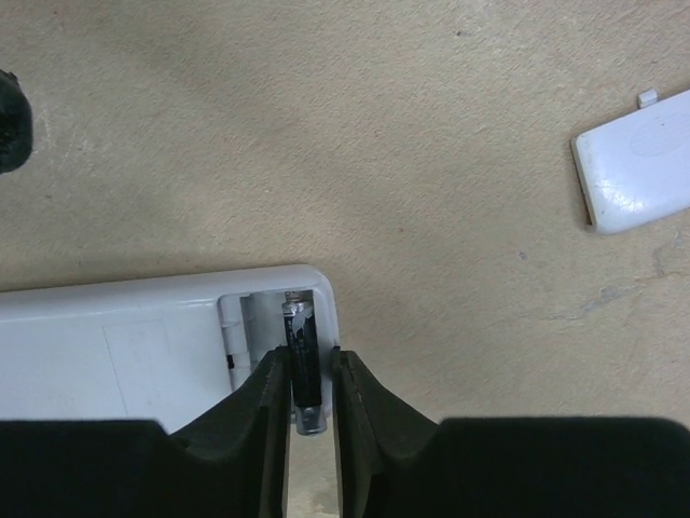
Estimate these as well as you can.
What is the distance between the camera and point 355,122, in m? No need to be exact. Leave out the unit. 0.14
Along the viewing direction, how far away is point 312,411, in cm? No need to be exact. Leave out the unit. 15
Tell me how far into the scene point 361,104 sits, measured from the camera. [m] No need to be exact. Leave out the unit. 0.14
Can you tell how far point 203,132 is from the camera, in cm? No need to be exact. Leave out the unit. 13
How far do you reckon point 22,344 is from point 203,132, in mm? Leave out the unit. 83
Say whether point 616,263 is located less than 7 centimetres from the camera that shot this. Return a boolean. false
